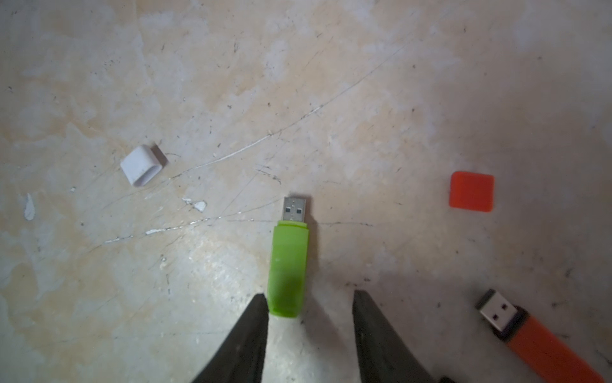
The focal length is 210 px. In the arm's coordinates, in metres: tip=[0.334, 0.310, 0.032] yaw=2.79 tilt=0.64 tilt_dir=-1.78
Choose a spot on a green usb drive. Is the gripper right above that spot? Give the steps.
Green usb drive: pixel (288, 265)
Spot straight below the gripper: (313, 296)
Error right in the image ≈ -0.011 m
Error up in the image ≈ 0.016 m
Image right, in the arm's axes = (cos(yaw), sin(yaw)) = (cos(2.79), sin(2.79)) = (-0.939, 0.344)
Image up, in the arm's axes = (-sin(yaw), cos(yaw)) = (-0.344, -0.939)
Move = error right · image right + error up · image up = -0.011 · (-0.939, 0.344) + 0.016 · (-0.344, -0.939) = (0.005, -0.019) m
New position = tip + move = (0.334, 0.310) + (0.005, -0.019) = (0.339, 0.291) m
Length of the move = √(0.005² + (-0.019)²) = 0.01965 m
Lined up (within 0.02 m)? 0.01965 < 0.02, so yes
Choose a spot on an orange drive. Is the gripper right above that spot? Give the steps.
Orange drive: pixel (530, 335)
Spot straight below the gripper: (313, 296)
Error right in the image ≈ 0.098 m
Error up in the image ≈ -0.009 m
Image right, in the arm's axes = (cos(yaw), sin(yaw)) = (cos(2.79), sin(2.79)) = (-0.939, 0.344)
Image up, in the arm's axes = (-sin(yaw), cos(yaw)) = (-0.344, -0.939)
Move = error right · image right + error up · image up = 0.098 · (-0.939, 0.344) + (-0.009) · (-0.344, -0.939) = (-0.089, 0.042) m
New position = tip + move = (0.334, 0.310) + (-0.089, 0.042) = (0.245, 0.352) m
Length of the move = √((-0.089)² + 0.042²) = 0.098 m
Lined up (within 0.02 m)? 0.098 ≥ 0.02, so no
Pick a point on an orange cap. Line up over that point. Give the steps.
Orange cap: pixel (472, 191)
Spot straight below the gripper: (313, 296)
Error right in the image ≈ 0.080 m
Error up in the image ≈ 0.051 m
Image right, in the arm's axes = (cos(yaw), sin(yaw)) = (cos(2.79), sin(2.79)) = (-0.939, 0.344)
Image up, in the arm's axes = (-sin(yaw), cos(yaw)) = (-0.344, -0.939)
Move = error right · image right + error up · image up = 0.080 · (-0.939, 0.344) + 0.051 · (-0.344, -0.939) = (-0.093, -0.020) m
New position = tip + move = (0.334, 0.310) + (-0.093, -0.020) = (0.241, 0.290) m
Length of the move = √((-0.093)² + (-0.020)²) = 0.095 m
Lined up already (within 0.02 m)? 0.095 ≥ 0.02, so no
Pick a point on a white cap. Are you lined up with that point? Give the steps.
White cap: pixel (142, 165)
Spot straight below the gripper: (313, 296)
Error right in the image ≈ -0.100 m
Error up in the image ≈ 0.068 m
Image right, in the arm's axes = (cos(yaw), sin(yaw)) = (cos(2.79), sin(2.79)) = (-0.939, 0.344)
Image up, in the arm's axes = (-sin(yaw), cos(yaw)) = (-0.344, -0.939)
Move = error right · image right + error up · image up = -0.100 · (-0.939, 0.344) + 0.068 · (-0.344, -0.939) = (0.071, -0.098) m
New position = tip + move = (0.334, 0.310) + (0.071, -0.098) = (0.405, 0.212) m
Length of the move = √(0.071² + (-0.098)²) = 0.121 m
Lined up (within 0.02 m)? 0.121 ≥ 0.02, so no
